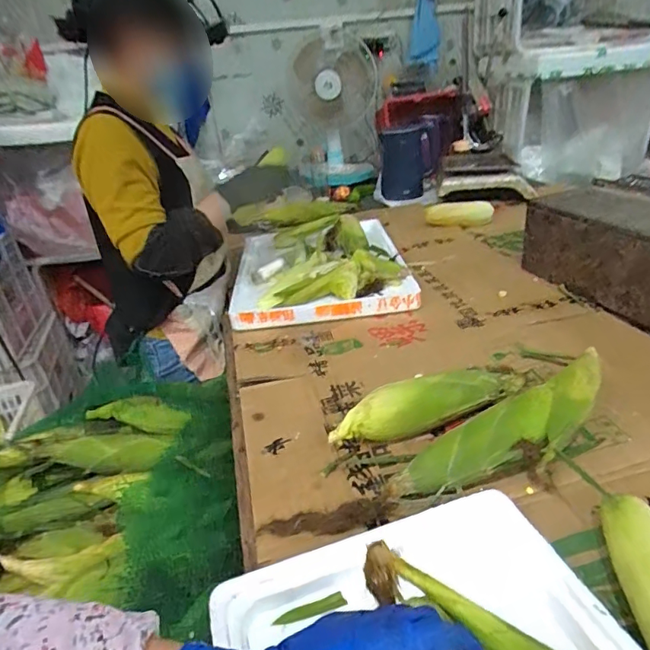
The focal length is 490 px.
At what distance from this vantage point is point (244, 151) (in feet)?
7.289

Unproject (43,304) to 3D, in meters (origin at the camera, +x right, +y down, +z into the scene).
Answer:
(-0.958, -0.069, 1.666)

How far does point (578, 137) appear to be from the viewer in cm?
214.5

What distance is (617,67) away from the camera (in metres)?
1.861

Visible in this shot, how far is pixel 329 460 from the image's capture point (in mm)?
626

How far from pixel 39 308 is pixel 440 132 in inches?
65.59

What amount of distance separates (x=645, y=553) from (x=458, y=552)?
155 mm

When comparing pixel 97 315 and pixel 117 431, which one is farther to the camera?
pixel 97 315

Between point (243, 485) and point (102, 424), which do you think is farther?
point (102, 424)

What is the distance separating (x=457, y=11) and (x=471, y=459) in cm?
219.9

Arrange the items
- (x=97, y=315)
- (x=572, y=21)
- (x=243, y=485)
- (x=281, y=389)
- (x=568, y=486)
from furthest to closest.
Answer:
(x=572, y=21) → (x=97, y=315) → (x=281, y=389) → (x=243, y=485) → (x=568, y=486)

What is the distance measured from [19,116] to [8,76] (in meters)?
0.106

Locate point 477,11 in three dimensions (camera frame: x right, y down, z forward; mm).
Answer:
(696, -1432, 2229)

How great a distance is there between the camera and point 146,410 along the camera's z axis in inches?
35.04

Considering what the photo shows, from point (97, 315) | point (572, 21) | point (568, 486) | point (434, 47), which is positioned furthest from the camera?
point (434, 47)

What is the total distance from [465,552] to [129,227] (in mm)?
745

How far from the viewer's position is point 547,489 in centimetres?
57.2

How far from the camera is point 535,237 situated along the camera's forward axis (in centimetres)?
104.9

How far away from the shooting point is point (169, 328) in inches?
40.95

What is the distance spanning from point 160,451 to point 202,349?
0.901ft

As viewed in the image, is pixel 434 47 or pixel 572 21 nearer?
pixel 572 21

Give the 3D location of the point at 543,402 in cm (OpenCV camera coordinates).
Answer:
(26.4, 9.4, 59.2)

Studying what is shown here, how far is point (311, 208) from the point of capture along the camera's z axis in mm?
1667
